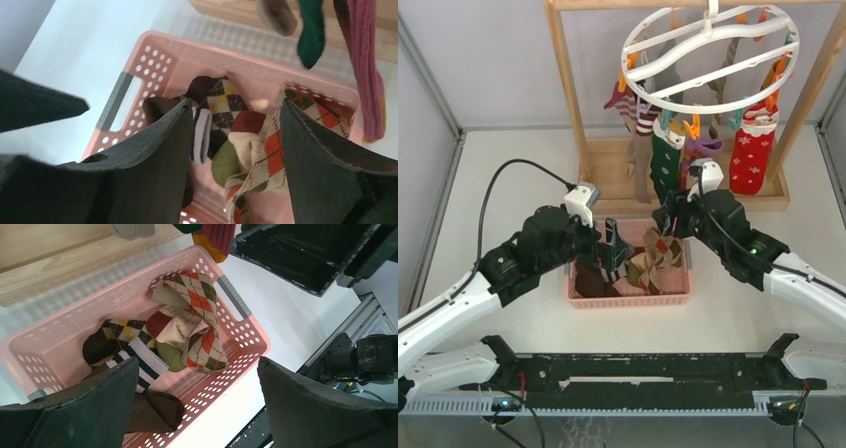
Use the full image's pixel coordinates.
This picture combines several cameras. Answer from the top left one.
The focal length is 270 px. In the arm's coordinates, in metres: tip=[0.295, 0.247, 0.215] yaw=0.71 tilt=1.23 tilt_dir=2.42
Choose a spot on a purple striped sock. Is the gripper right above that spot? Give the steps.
Purple striped sock: pixel (364, 17)
Where the gripper would land: (298, 137)
Error right in the image ≈ 0.069 m
Error up in the image ≈ 0.037 m
Image right, in the arm's axes = (cos(yaw), sin(yaw)) = (cos(0.71), sin(0.71)) = (0.758, 0.652)
Image up, in the arm's axes = (-sin(yaw), cos(yaw)) = (-0.652, 0.758)
Move = error right × image right + error up × image up = 0.069 × (0.758, 0.652) + 0.037 × (-0.652, 0.758) = (0.028, 0.073) m
Target = tip + move = (0.295, 0.247) + (0.028, 0.073) = (0.323, 0.320) m
Distance to move = √(0.028² + 0.073²) = 0.078 m
Lined up (within 0.02 m)? 0.078 ≥ 0.02, so no
